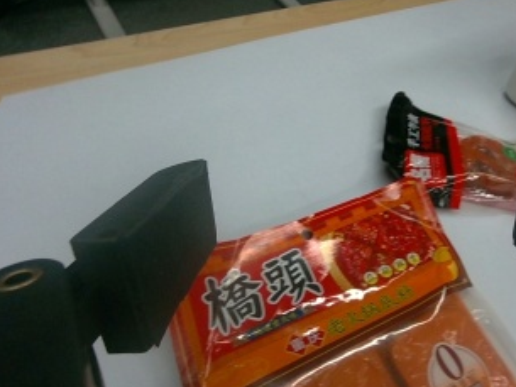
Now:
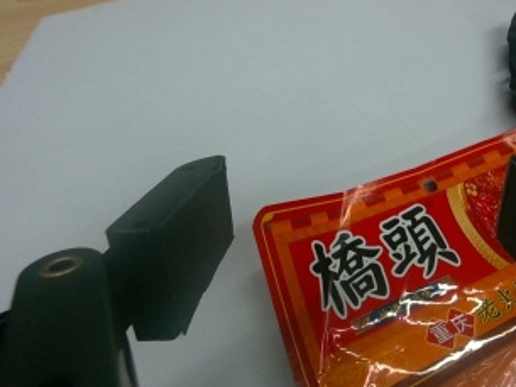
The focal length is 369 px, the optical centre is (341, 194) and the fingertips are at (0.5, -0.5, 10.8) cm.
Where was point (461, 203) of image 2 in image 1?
[329, 247]
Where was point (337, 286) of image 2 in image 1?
[223, 311]
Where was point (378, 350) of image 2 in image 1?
[248, 357]
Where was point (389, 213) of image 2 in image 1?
[272, 255]
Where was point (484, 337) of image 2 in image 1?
[329, 346]
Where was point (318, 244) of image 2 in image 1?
[211, 279]
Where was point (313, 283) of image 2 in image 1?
[204, 308]
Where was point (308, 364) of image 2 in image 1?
[193, 368]
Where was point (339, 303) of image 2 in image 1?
[224, 324]
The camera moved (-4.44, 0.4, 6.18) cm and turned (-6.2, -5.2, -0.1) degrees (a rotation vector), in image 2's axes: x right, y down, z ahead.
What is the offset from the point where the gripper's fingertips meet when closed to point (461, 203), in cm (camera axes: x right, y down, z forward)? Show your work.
Match in image 1: (329, 247)
Lens distortion: small
Corrected for the turn = (329, 247) rotated by (6.2, 5.2, 0.1) degrees = (362, 207)
Parallax in x = 362 - 461 = -99 px
Pixels from centre = 362 - 341 = 21 px
Depth = (focal length * move right - pixels from centre * move ahead) / parallax = (369 * (-4.44) - 21 * 6.18) / (-99) = (-1638.36 - 129.78) / (-99) = -1768.14 / (-99) = 17.9 cm
Right of the camera = (x - centre x) * depth / focal length = (461 - 341) * 17.9 / 369 = 5.8 cm
Down from the camera = (y - centre y) * depth / focal length = (203 - 194) * 17.9 / 369 = 0.4 cm
From the fingertips = (right, down, depth) - fingertips = (5.8, 0.4, 17.9) - (0.5, -0.5, 10.8) = (5.3, 0.9, 7.1) cm
Is that point where the fingertips would close? no
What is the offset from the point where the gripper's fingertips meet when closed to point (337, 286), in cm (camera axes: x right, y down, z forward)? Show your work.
Match in image 1: (223, 311)
Lens distortion: small
Corrected for the turn = (223, 311) rotated by (6.2, 5.2, 0.1) degrees = (261, 266)
Parallax in x = 261 - 337 = -76 px
Pixels from centre = 261 - 341 = -80 px
Depth = (focal length * move right - pixels from centre * move ahead) / parallax = (369 * (-4.44) - (-80) * 6.18) / (-76) = (-1638.36 - (-494.4)) / (-76) = -1143.96 / (-76) = 15.1 cm
Right of the camera = (x - centre x) * depth / focal length = (337 - 341) * 15.1 / 369 = -0.2 cm
Down from the camera = (y - centre y) * depth / focal length = (286 - 194) * 15.1 / 369 = 3.8 cm
From the fingertips = (right, down, depth) - fingertips = (-0.2, 3.8, 15.1) - (0.5, -0.5, 10.8) = (-0.7, 4.3, 4.3) cm
Is that point where the fingertips would close? no
